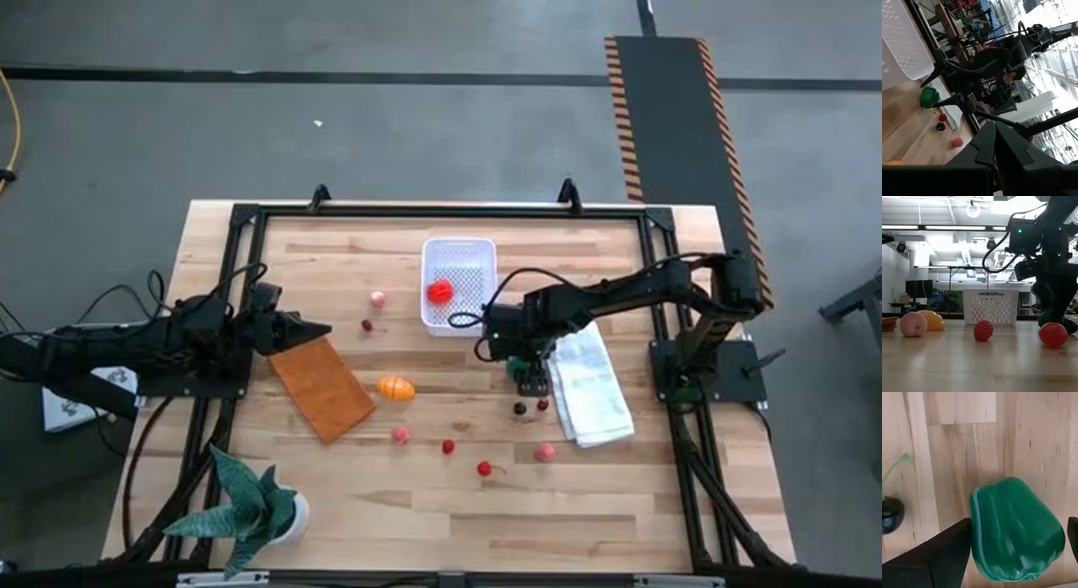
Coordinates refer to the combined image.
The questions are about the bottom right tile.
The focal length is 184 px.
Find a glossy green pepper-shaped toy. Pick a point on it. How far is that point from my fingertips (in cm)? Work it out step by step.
Where the fingertips would meet: pixel (1022, 525), depth ≈ 10.9 cm
Glossy green pepper-shaped toy: pixel (1014, 530), depth ≈ 9.0 cm
Forward = object depth - fingertip depth = 9.0 - 10.9 = -1.9 cm
Right of the fingertips ≈ -0.6 cm
Down from the fingertips ≈ -0.1 cm
Total distance = √(forward² + right² + down²) = √((-1.9)² + (-0.6)² + (-0.1)²) = 2.0 cm
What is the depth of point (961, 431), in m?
0.11
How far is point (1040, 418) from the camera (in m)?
0.11
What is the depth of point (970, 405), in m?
0.11
